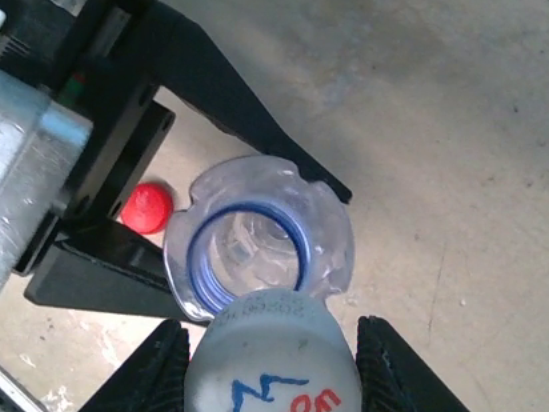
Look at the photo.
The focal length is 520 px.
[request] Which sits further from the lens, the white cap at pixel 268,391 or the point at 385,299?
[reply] point at 385,299
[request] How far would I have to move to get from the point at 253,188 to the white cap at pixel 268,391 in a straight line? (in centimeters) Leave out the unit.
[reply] 6.5
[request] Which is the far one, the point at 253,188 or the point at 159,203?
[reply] point at 159,203
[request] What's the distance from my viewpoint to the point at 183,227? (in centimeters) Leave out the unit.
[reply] 14.8
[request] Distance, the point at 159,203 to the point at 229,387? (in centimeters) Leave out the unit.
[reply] 22.0
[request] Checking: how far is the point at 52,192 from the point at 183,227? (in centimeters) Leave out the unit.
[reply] 5.6
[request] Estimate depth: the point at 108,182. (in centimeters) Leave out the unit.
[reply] 19.6
